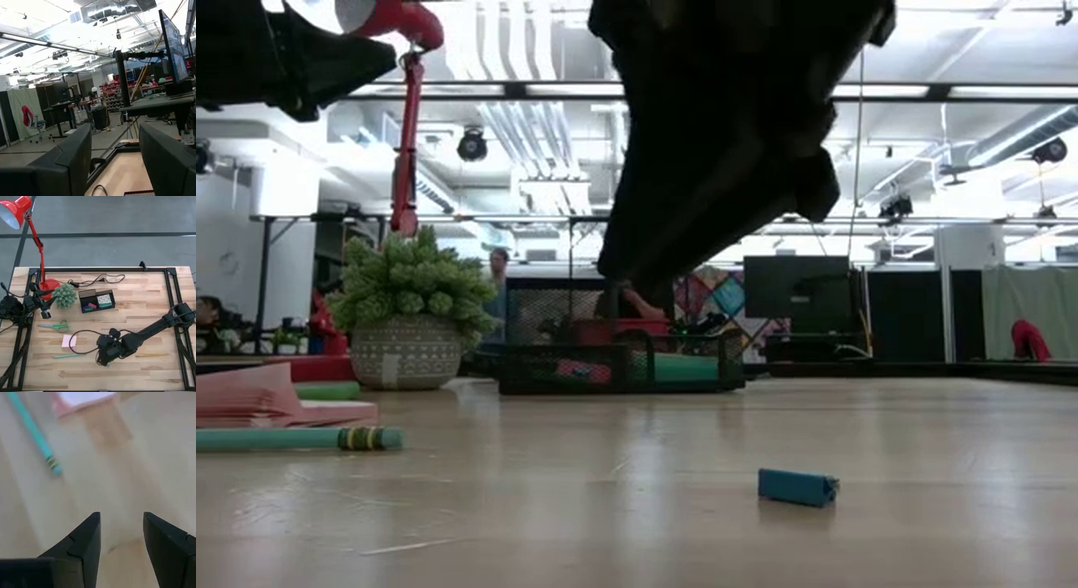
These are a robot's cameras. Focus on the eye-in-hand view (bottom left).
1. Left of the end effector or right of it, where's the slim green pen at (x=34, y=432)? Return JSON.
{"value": "left"}
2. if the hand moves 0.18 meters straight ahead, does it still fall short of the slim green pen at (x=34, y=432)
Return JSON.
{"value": false}
